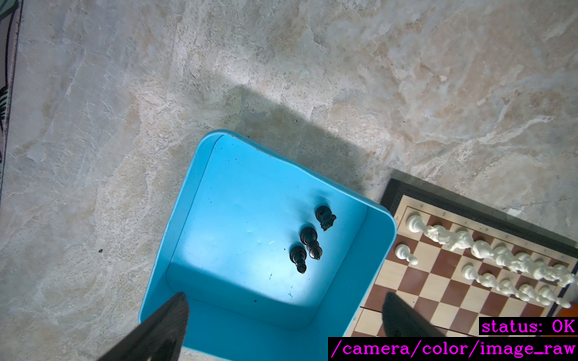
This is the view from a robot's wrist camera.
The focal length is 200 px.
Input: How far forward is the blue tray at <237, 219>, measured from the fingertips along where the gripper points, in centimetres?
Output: Looking down the gripper's axis, the fingertips are behind the blue tray at <237, 219> by 12.4 cm.
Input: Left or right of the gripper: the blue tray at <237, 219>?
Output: To center on the blue tray at <237, 219>, the arm must translate left.
